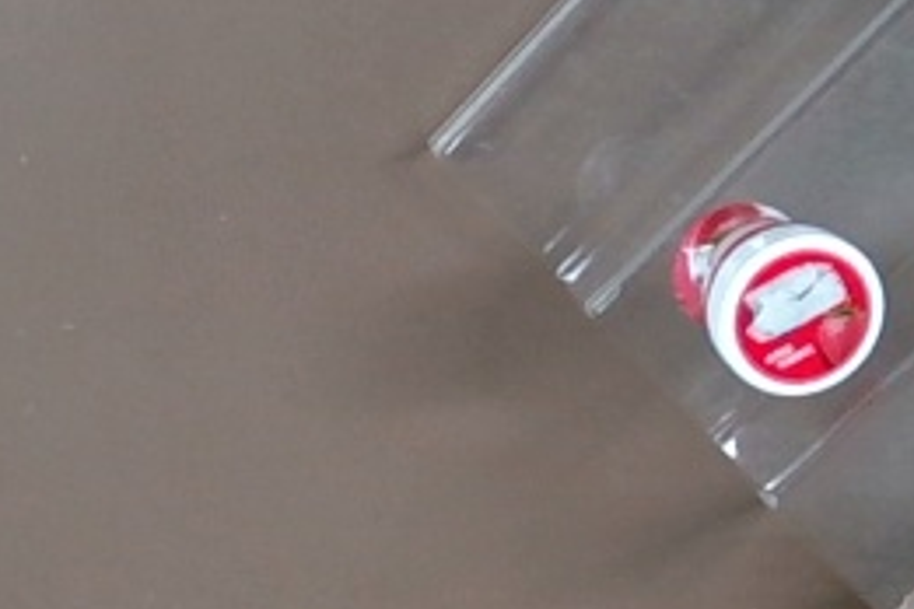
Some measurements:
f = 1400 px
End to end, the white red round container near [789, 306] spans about 7 centimeters.
